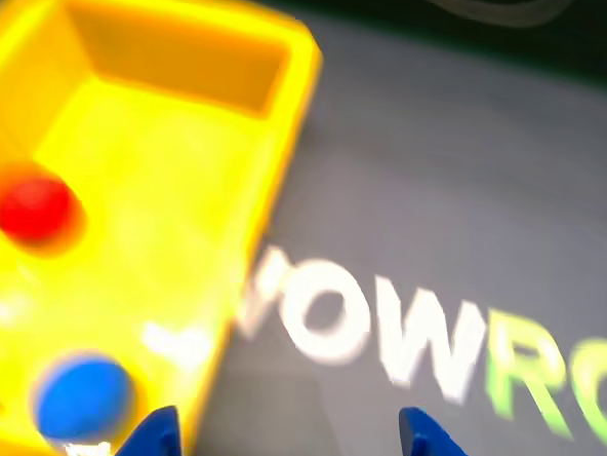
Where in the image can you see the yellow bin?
[274,181]

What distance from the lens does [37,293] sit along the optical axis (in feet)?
0.483

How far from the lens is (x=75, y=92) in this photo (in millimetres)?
176

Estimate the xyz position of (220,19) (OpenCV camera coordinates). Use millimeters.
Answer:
(-34, -85, 146)

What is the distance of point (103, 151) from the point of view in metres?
0.172

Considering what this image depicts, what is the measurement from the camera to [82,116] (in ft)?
0.580

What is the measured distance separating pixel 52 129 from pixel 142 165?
0.046 metres

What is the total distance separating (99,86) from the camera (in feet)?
0.599

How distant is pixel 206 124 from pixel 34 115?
7.6 centimetres

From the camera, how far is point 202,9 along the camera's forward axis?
0.146 m

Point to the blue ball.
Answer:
(82, 396)

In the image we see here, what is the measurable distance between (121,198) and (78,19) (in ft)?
0.266

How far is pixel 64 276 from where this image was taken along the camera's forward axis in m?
0.151

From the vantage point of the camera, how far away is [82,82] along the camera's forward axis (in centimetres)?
17.8

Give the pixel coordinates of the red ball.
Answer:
(33, 206)

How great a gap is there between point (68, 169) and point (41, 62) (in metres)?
0.047

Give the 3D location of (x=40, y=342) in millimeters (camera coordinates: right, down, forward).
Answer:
(-107, 47, 141)
